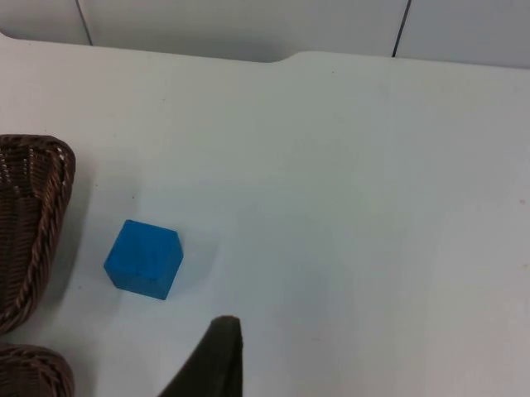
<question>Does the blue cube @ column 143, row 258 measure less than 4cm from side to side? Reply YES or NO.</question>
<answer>NO</answer>
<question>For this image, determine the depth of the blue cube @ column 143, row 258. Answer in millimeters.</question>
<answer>434</answer>
